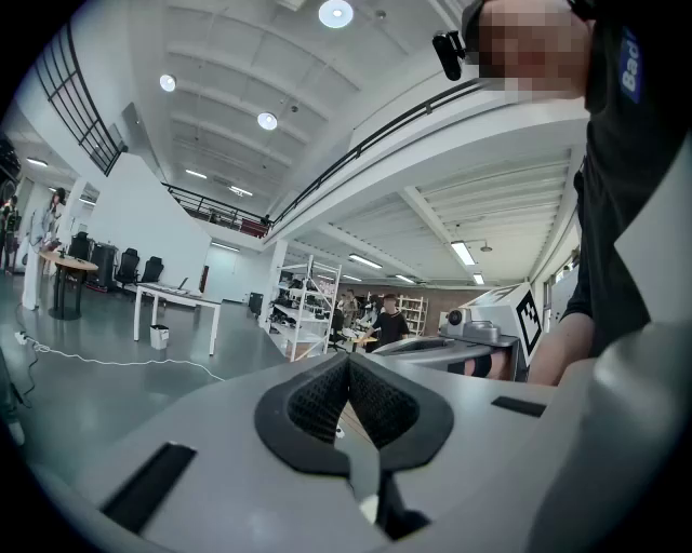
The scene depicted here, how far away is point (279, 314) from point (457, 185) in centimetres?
402.5

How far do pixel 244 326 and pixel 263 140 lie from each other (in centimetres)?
625.6

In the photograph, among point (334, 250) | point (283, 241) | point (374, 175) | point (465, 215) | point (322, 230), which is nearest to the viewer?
point (374, 175)

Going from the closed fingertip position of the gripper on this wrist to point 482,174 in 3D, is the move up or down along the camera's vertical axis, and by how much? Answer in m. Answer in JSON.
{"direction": "up", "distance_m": 1.143}

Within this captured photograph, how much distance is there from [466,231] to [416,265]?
8.679 feet

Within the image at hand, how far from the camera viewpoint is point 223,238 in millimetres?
4925

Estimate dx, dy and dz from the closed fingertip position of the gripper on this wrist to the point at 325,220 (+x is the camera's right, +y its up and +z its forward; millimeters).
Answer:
(-344, 954, 2527)

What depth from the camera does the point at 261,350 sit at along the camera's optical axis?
2.481m

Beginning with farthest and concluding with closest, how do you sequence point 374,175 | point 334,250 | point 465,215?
point 334,250, point 465,215, point 374,175

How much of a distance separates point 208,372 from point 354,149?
386.2 cm

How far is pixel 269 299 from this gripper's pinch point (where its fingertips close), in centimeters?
432.5

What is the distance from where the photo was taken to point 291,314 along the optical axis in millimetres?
2648

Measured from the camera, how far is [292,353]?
2296 mm

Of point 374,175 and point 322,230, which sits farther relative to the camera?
point 322,230

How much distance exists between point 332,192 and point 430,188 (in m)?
1.357

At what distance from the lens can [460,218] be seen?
217.7cm

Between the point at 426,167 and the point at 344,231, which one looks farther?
the point at 344,231

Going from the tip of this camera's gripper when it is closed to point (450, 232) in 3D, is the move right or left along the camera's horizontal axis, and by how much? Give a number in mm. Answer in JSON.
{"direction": "right", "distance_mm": 1889}

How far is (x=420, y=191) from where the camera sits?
6.156ft

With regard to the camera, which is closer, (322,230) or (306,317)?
(306,317)

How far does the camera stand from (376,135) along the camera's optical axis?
2.055 metres

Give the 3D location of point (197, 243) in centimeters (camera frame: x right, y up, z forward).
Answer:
(-405.1, 85.3, 351.4)

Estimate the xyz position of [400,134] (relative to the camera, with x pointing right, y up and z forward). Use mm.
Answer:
(542, 1402, 1290)

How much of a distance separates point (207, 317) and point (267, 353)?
2.299m

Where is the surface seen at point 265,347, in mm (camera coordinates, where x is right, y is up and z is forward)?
(-1481, -1335, 2685)

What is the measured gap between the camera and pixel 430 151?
1.095 metres

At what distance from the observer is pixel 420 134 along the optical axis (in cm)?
113.0
